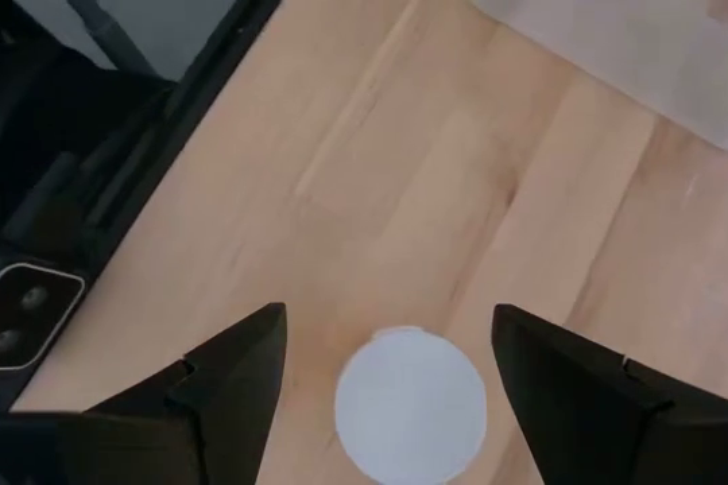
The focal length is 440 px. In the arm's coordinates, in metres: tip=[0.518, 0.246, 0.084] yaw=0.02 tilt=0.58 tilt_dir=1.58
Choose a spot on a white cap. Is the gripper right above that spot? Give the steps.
White cap: at (411, 403)
Where the gripper would land: (389, 323)
Offset right in the image ≈ 0.006 m
Offset up in the image ≈ -0.023 m
Image right, in the arm's axes = (cos(yaw), sin(yaw)) = (cos(0.02), sin(0.02)) = (1.000, 0.020)
Image up, in the arm's axes = (-sin(yaw), cos(yaw)) = (-0.020, 1.000)
Move = offset right * image right + offset up * image up = 0.006 * (1.000, 0.020) + (-0.023) * (-0.020, 1.000) = (0.006, -0.023) m
Goal = tip + move = (0.518, 0.246) + (0.006, -0.023) = (0.524, 0.223) m
Distance to move = sqrt(0.006^2 + (-0.023)^2) = 0.024 m
Lined up (within 0.02 m)? 0.024 >= 0.02, so no
